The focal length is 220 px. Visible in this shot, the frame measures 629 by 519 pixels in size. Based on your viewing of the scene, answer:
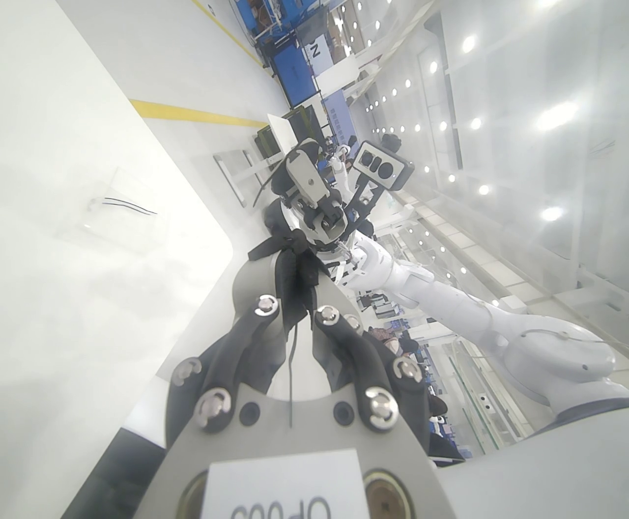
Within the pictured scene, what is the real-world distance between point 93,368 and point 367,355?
1.086 ft

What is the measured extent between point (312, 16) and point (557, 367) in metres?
6.656

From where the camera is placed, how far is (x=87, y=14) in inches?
47.95

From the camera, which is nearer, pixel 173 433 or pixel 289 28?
pixel 173 433

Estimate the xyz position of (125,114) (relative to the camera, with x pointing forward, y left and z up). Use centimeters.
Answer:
(41.6, 33.8, 27.2)

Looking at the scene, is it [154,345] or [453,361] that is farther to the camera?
[453,361]

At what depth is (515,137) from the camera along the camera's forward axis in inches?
149.00

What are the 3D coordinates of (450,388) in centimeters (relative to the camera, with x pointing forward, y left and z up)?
(474.9, -321.6, -283.4)

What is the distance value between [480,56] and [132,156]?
588.5cm

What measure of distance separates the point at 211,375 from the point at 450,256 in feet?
22.840

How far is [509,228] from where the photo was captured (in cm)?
452.8

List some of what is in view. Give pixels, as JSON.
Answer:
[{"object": "thin black strand", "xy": [291, 380]}, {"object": "clear sleeve", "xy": [115, 189]}]

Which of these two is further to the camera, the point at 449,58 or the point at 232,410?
the point at 449,58

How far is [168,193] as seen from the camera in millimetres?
444

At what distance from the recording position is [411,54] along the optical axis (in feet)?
17.235

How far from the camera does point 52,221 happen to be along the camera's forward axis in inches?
10.39

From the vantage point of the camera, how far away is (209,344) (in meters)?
1.241

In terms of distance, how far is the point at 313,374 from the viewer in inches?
87.43
